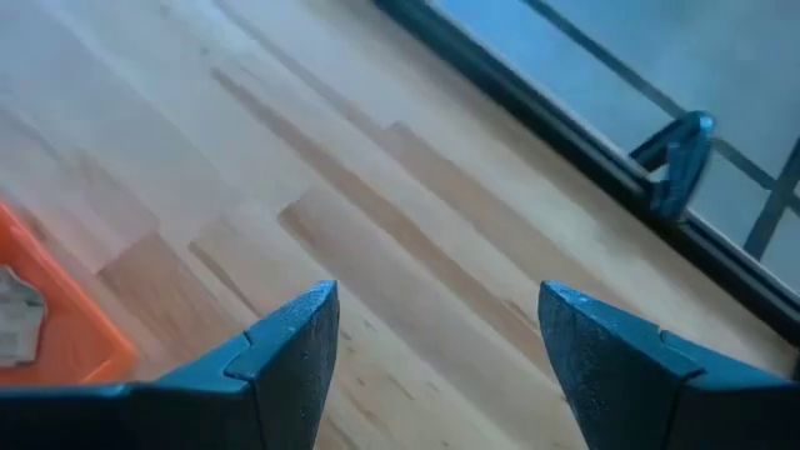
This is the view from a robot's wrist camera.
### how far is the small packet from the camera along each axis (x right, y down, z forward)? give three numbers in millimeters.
-192, 41, 202

